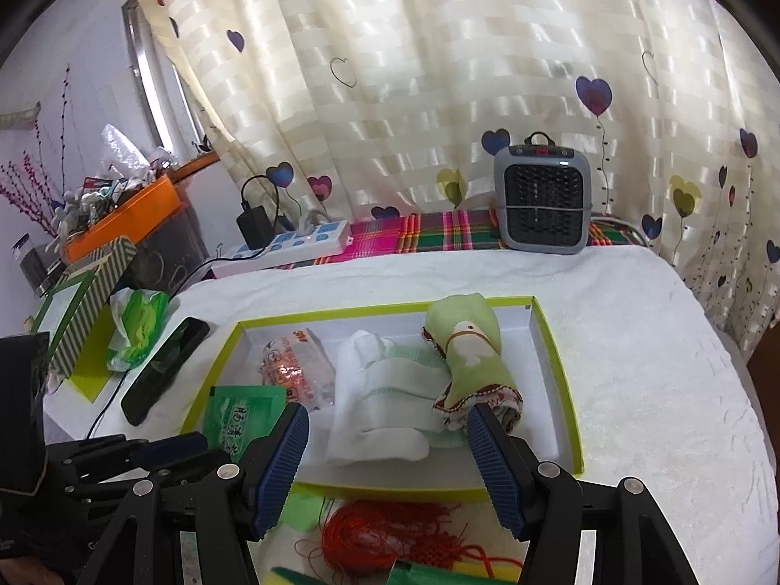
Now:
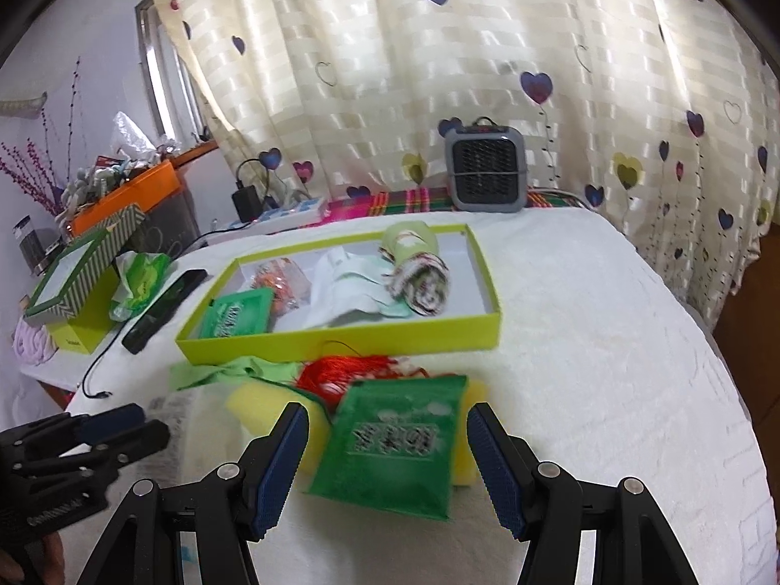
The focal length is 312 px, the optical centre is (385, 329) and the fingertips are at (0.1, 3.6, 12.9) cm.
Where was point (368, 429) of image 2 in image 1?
out of view
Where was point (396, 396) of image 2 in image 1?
out of view
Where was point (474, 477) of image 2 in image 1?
out of view
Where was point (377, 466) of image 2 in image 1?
out of view
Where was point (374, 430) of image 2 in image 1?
out of view
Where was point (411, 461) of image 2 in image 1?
out of view
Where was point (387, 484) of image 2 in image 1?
out of view
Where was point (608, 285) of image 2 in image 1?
[682, 376]
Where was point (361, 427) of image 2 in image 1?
out of view
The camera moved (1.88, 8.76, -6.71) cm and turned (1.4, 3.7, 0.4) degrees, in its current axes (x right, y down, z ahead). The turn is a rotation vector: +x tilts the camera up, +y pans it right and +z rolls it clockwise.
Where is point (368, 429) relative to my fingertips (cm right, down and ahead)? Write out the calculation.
In image 1: out of view, so can't triangulate
Estimated depth ≈ 15.4 cm
Right of the camera ≈ -0.8 cm
Down from the camera ≈ 5.1 cm
From the fingertips = (right, down, depth) - fingertips = (-0.8, 5.1, 15.4) - (0.1, 3.6, 12.9) = (-0.9, 1.5, 2.5) cm
Would the fingertips close on that exact spot? no
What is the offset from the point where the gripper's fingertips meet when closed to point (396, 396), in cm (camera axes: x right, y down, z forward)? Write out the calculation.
In image 1: out of view, so can't triangulate
Estimated depth ≈ 16.5 cm
Right of the camera = (x - centre x) · depth / focal length = (396 - 385) · 16.5 / 312 = 0.6 cm
Down from the camera = (y - centre y) · depth / focal length = (396 - 329) · 16.5 / 312 = 3.5 cm
From the fingertips = (right, down, depth) - fingertips = (0.6, 3.5, 16.5) - (0.1, 3.6, 12.9) = (0.5, -0.1, 3.6) cm
Would the fingertips close on that exact spot? no
